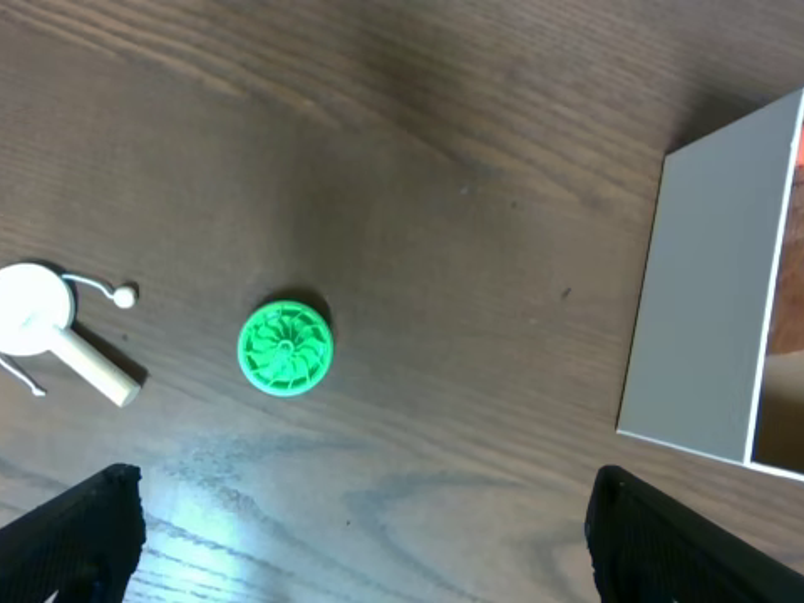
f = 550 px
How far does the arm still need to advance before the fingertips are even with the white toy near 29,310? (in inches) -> 7.6 in in the pointing direction.
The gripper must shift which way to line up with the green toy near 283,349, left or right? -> I'd say left.
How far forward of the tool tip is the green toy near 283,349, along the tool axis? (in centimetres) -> 18.5 cm ahead.
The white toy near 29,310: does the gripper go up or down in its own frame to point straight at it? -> Move down.
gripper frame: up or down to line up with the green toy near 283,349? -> It's down.
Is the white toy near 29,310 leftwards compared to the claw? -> yes
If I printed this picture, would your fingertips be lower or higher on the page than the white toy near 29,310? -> The fingertips are lower in the picture.
